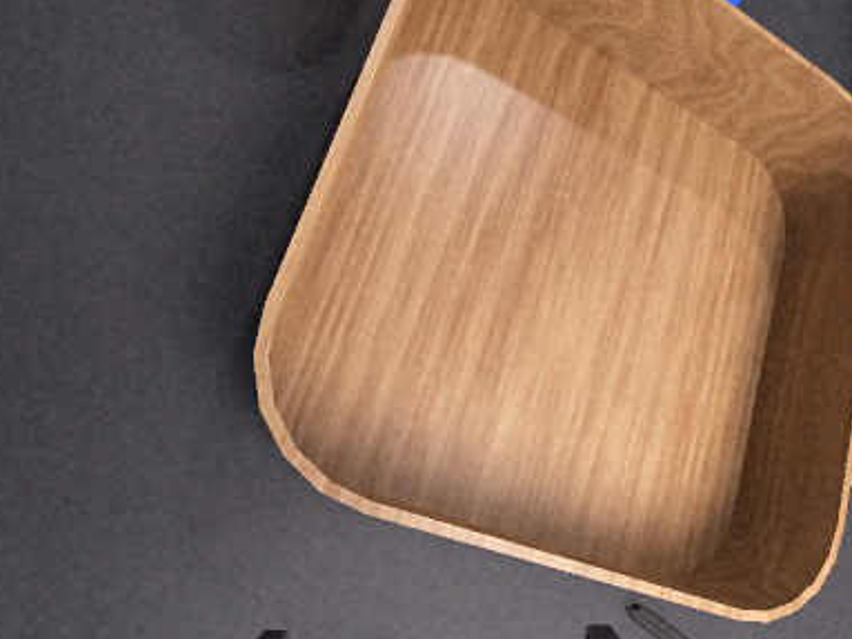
1. My fingers need to get to the bin seen at (588, 279). Left or right, up or down, forward or back, by how much each?
(a) left by 2.6 in, then down by 1.4 in, then forward by 7.1 in
(b) right by 2.6 in, then down by 1.4 in, then forward by 7.1 in
(c) left by 2.6 in, then up by 1.4 in, then forward by 7.1 in
(d) right by 2.6 in, then up by 1.4 in, then forward by 7.1 in
d
2. Tell the distance of the fingers tips to the spot at (36, 297).
(a) 7.3 in
(b) 15.8 in
a
3. Relative to my fingertips, how far to the side is the spot at (813, 408)?
(a) right by 6.9 in
(b) left by 6.9 in
a
